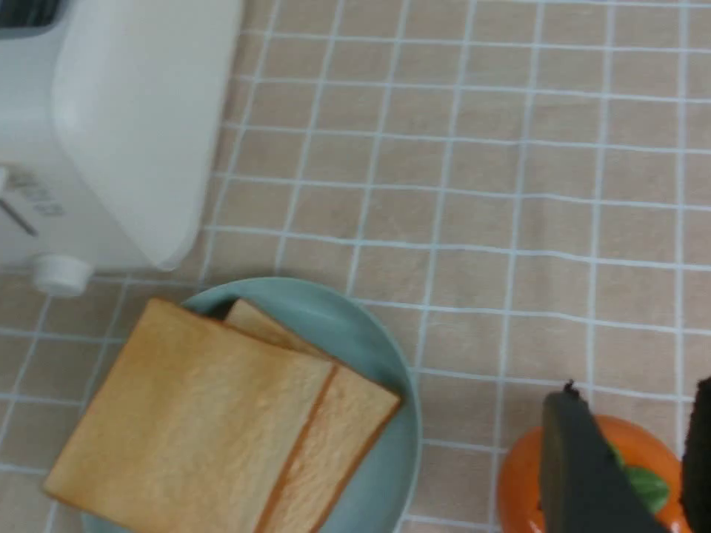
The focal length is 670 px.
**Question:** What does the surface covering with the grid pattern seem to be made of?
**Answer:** It seems to be made of woven fabric, like a tablecloth.

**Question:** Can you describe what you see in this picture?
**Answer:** Slices of toasted bread sit on a blue-green plate on a beige cloth with a white grid, with part of a white appliance at the upper left and dark gripper fingers over a round orange-red item at the lower right.

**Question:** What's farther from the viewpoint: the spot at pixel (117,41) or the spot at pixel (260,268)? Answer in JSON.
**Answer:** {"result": "spot at pixel (260,268)"}

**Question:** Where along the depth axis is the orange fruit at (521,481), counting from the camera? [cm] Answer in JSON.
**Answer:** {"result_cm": 30.9}

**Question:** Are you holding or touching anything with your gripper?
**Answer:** Can't tell; the fingers overlap a round orange-red item.

